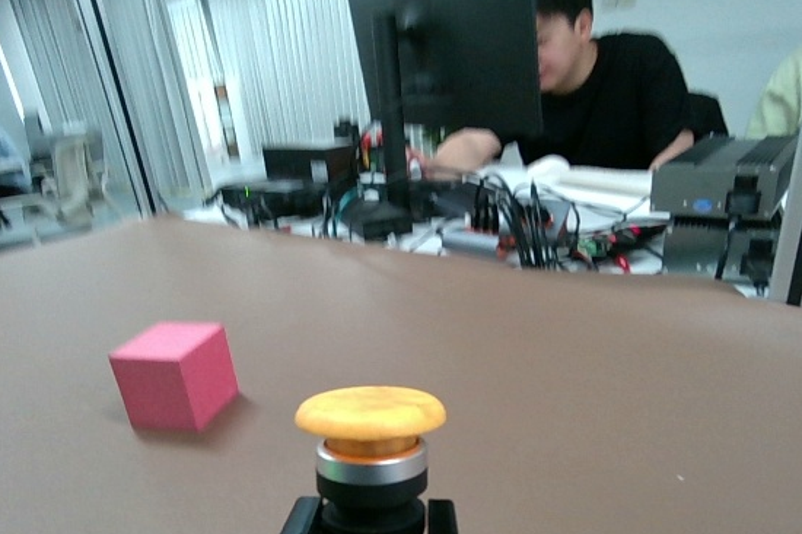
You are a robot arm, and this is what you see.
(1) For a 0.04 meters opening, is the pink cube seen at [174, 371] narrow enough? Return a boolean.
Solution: false
